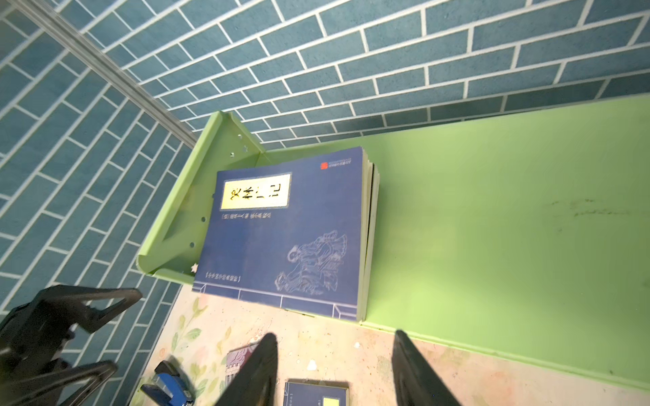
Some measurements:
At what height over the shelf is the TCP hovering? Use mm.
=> Roughly 106 millimeters
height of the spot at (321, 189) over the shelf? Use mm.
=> Roughly 50 millimeters
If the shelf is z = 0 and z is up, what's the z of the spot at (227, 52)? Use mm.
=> Roughly 46 millimeters
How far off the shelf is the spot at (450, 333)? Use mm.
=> Roughly 0 millimeters
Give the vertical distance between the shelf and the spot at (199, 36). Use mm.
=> Roughly 84 millimeters
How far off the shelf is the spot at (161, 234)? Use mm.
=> Roughly 76 millimeters
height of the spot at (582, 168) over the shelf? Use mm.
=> Roughly 0 millimeters
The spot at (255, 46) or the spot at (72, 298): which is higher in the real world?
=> The spot at (72, 298)
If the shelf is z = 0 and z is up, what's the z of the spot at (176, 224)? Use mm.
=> Roughly 65 millimeters
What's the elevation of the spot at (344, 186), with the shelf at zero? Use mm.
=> Roughly 54 millimeters
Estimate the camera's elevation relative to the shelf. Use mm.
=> Roughly 205 millimeters
